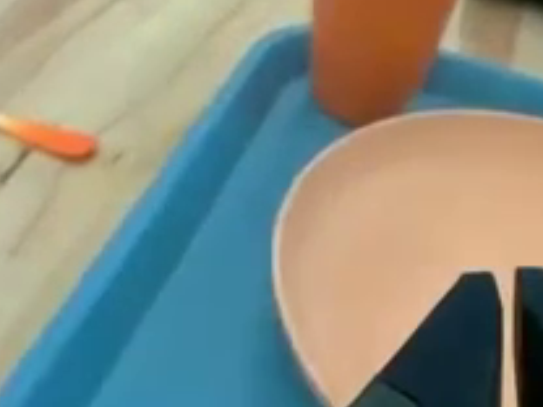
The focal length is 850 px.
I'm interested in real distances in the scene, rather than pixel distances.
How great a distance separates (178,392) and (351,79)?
7.81 inches

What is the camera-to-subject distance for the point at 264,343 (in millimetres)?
336

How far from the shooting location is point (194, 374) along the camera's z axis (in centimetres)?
32.2

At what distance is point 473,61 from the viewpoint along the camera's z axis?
1.617 ft

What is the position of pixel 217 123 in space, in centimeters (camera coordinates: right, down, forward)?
(-2.3, -3.8, 40.5)

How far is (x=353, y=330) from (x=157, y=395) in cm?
7.9

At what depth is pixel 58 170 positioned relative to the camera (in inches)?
15.86

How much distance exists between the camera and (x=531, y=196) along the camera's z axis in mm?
417

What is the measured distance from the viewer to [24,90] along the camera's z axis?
0.447m

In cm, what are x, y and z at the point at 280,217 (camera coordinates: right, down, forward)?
(0.5, 0.5, 33.9)

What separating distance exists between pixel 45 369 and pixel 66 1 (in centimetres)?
29.2

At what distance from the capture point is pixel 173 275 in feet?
1.178

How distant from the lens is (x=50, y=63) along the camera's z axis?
1.531ft

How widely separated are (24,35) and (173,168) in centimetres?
16.3

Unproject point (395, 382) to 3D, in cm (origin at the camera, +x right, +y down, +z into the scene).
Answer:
(1.1, 1.5, 7.4)

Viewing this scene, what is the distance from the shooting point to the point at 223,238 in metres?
0.380
